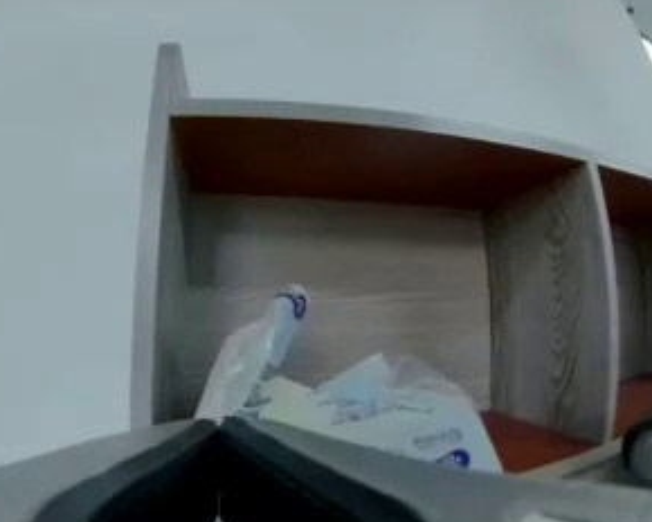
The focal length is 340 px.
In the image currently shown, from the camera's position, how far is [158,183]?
0.507 feet

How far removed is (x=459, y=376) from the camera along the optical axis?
1.092ft

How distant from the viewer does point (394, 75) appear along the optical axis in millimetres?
384

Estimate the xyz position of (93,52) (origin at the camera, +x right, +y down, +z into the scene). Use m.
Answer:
(-0.251, -0.247, 0.290)

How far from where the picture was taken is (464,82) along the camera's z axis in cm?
41.2

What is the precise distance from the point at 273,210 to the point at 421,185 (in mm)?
131

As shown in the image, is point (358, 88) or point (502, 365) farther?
point (358, 88)

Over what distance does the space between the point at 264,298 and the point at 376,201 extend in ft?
0.466

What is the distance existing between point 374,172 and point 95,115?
28.4 cm

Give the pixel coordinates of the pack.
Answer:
[376, 406]

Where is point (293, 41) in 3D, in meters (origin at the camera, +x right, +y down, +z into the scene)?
(-0.025, -0.254, 0.357)

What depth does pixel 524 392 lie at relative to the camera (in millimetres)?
297

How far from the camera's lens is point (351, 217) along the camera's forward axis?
0.327 meters

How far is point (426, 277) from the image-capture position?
1.110 feet

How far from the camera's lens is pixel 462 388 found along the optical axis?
0.333 m

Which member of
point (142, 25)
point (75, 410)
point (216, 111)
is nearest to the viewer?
point (216, 111)

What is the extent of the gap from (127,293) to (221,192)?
0.127 metres

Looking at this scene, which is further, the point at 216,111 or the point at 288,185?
the point at 288,185
